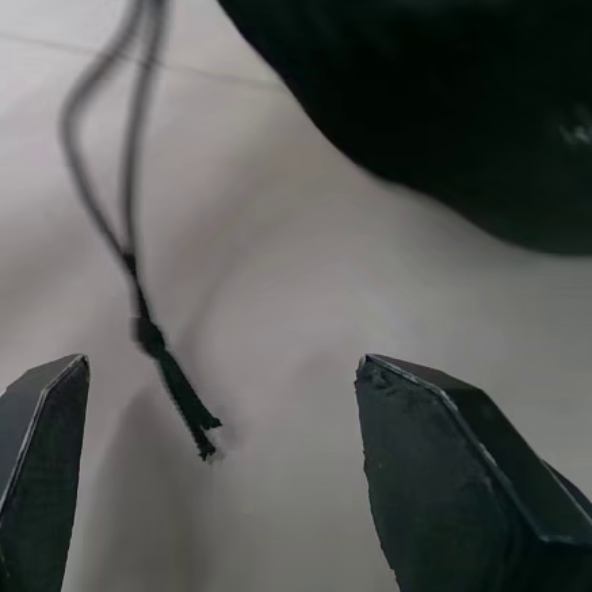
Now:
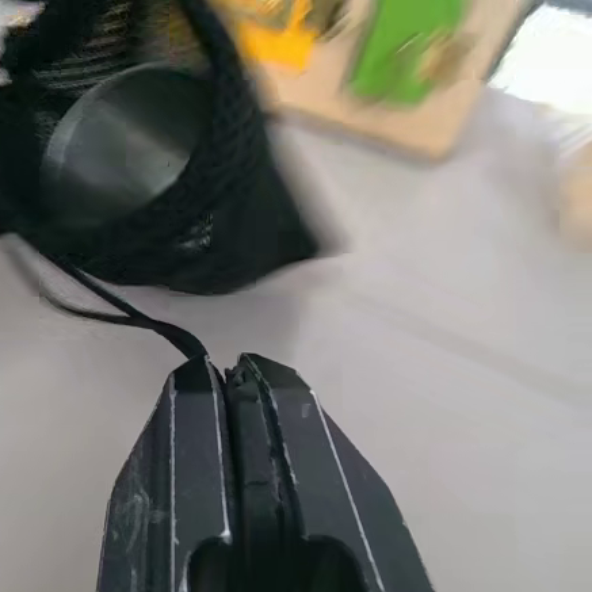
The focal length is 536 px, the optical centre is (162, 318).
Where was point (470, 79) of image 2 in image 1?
out of view
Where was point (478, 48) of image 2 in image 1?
out of view
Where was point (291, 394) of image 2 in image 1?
on the gripper
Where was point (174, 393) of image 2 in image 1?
on the gripper
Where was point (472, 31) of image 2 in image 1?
out of view
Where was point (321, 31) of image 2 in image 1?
out of view
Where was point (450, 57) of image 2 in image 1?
out of view
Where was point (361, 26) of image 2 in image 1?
out of view
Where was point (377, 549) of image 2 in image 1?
on the gripper
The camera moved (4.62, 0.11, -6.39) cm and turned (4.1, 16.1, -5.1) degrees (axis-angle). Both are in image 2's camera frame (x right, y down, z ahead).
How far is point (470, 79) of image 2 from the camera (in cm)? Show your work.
In image 1: out of view, so can't triangulate
Depth by eye ≈ 29.9 cm
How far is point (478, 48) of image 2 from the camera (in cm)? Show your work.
In image 1: out of view, so can't triangulate
Depth by eye ≈ 28.9 cm
